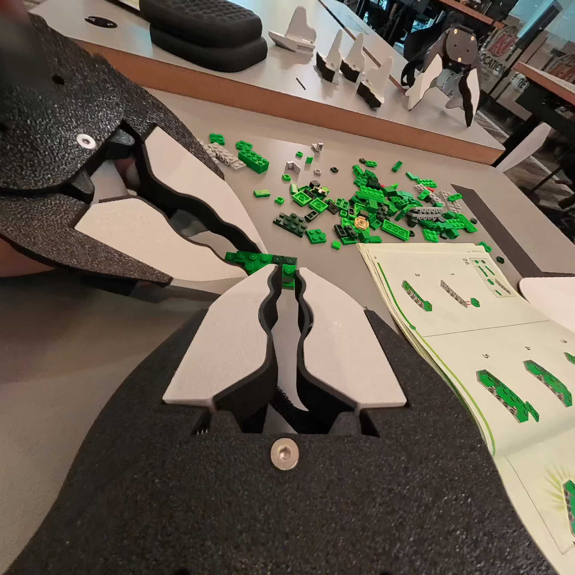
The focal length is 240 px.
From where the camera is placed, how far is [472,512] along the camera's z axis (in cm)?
4.2

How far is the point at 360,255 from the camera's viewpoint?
0.243m

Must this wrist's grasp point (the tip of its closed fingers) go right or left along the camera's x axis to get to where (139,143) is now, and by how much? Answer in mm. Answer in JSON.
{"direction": "left", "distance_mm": 71}

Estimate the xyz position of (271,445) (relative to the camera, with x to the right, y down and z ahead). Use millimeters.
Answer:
(-3, 33, 51)

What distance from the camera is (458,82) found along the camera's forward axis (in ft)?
1.544

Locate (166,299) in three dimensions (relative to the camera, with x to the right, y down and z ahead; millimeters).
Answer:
(-83, 8, 166)

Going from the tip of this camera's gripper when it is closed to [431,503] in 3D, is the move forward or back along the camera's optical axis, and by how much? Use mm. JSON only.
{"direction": "back", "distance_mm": 100}

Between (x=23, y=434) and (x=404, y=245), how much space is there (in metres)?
0.318

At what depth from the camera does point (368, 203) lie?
0.900ft

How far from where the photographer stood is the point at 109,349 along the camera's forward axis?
14.1 cm

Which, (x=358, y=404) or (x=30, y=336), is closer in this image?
(x=358, y=404)

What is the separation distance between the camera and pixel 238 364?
0.073 meters

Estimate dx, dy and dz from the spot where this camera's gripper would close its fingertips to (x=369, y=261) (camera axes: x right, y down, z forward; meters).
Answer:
(0.081, -0.016, 0.095)

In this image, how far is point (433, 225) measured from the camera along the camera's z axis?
29.0 centimetres

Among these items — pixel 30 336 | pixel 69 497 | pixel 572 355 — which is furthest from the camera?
pixel 572 355

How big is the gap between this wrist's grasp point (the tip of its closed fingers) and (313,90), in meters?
0.381

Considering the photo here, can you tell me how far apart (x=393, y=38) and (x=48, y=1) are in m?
3.940

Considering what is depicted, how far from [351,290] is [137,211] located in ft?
0.548

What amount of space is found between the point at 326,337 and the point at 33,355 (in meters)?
0.159

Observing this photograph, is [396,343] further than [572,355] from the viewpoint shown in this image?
No

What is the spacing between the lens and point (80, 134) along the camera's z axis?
3.77 inches

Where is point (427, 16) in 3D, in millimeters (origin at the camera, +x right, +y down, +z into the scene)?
(1250, -2411, 2150)

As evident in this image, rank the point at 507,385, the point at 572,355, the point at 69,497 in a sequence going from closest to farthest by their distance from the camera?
1. the point at 69,497
2. the point at 507,385
3. the point at 572,355

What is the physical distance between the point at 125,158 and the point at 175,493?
0.450ft

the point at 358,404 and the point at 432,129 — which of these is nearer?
the point at 358,404

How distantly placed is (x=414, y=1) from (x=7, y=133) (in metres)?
3.517

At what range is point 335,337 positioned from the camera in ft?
0.270
